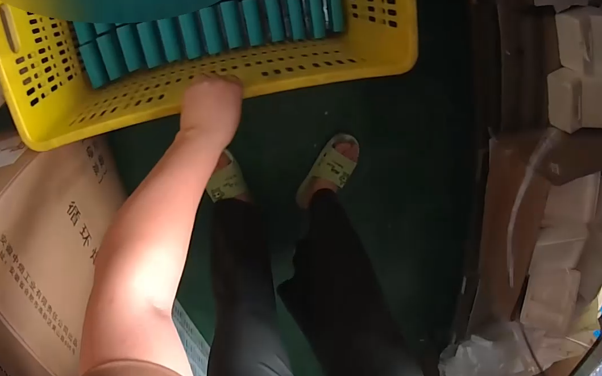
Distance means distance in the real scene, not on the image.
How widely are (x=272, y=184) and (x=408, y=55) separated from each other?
0.537 m

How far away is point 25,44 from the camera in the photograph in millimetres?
387

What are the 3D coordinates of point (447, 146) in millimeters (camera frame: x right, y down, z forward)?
(518, -161, 1160)

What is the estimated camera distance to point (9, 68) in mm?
346

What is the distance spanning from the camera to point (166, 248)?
0.903 feet

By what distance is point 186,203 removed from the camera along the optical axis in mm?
320

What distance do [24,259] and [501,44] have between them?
92.2 centimetres

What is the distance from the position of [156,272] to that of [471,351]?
3.961 ft

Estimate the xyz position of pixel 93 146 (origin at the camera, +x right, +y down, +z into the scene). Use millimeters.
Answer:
(-455, -109, 680)

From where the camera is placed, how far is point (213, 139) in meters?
0.376

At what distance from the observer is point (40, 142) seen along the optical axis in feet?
1.324

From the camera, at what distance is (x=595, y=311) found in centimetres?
64.4

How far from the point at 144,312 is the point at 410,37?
475 millimetres

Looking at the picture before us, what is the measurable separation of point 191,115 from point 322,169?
56.4cm

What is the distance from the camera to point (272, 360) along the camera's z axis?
48.9 cm

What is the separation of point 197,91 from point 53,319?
0.400 metres

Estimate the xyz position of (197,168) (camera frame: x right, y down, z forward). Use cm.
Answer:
(-10.5, -2.2, 34.7)

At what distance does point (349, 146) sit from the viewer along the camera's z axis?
35.76 inches
